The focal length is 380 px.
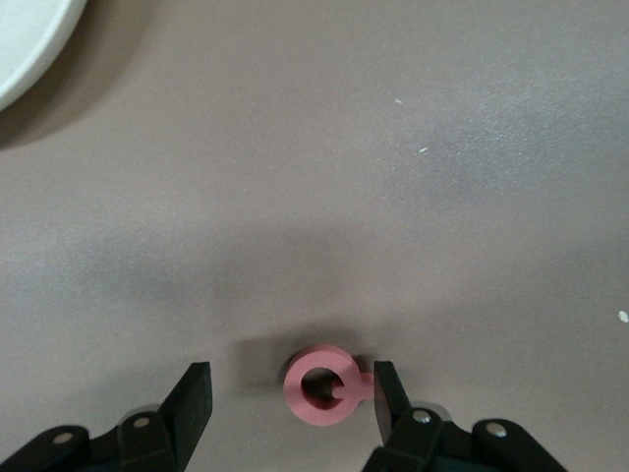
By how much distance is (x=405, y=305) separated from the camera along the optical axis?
0.529ft

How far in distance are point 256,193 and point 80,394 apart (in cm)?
12.4

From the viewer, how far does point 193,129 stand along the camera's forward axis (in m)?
0.161

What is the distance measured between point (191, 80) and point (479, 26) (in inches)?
4.71

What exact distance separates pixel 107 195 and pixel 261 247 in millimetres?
72

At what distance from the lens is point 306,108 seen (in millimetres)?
157

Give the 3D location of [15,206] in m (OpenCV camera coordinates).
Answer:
(-0.134, -0.014, 0.168)

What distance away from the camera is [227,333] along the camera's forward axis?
0.547ft

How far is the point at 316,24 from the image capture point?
0.154 m

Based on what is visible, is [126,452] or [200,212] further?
[200,212]

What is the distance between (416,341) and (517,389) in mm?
48

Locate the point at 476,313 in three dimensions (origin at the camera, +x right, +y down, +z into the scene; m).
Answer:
(0.067, 0.032, 0.160)

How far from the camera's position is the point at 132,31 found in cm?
15.9

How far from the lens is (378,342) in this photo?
0.163 meters

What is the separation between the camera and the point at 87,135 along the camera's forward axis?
0.163 meters

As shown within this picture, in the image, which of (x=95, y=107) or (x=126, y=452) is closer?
(x=126, y=452)

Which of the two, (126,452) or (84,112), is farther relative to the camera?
(84,112)

